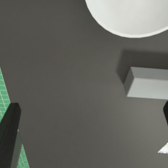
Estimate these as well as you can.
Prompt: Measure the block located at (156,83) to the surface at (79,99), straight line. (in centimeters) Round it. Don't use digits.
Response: Twelve centimetres.

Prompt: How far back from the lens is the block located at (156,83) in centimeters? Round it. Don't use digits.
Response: Twenty-four centimetres.

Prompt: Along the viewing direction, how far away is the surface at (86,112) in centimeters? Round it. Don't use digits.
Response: Thirty-two centimetres.

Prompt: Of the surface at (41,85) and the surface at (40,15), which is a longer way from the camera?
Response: The surface at (41,85).

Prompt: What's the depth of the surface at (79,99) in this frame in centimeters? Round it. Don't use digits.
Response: Thirty centimetres.

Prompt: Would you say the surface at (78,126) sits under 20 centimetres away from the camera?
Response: No.

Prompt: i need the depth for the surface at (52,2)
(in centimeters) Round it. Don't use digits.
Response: Nineteen centimetres.

